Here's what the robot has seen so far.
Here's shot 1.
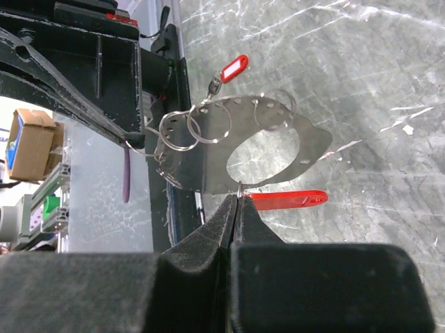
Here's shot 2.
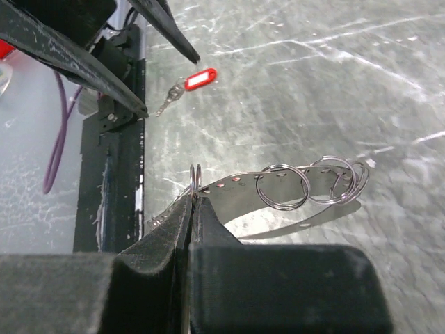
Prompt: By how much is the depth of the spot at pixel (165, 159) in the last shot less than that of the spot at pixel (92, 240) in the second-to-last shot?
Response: 10.2 in

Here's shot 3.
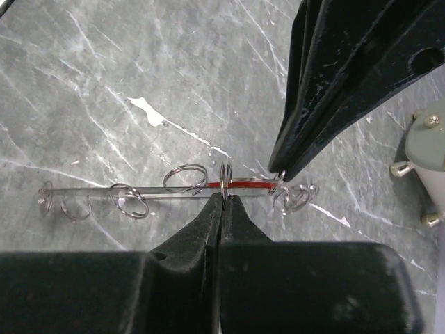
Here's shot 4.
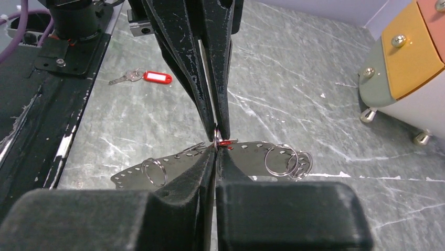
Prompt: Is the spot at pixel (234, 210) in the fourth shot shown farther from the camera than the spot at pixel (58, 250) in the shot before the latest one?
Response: no

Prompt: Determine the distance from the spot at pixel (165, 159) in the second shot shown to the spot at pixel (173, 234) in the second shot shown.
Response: ~11.6 in

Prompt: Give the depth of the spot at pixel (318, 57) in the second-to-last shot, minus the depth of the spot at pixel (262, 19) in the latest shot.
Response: -19.4 in

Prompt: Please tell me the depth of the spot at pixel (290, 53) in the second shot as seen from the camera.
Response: ~13.8 in

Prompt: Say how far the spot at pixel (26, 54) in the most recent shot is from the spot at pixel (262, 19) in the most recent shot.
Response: ~19.6 in

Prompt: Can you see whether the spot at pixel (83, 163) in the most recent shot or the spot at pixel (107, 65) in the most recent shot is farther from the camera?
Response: the spot at pixel (107, 65) in the most recent shot

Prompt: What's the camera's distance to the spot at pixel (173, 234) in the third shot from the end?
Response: ~3.7 in

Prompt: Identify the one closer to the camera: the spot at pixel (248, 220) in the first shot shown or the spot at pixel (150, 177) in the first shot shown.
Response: the spot at pixel (248, 220) in the first shot shown

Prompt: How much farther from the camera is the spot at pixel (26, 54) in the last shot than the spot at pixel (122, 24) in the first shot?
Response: 5.7 in

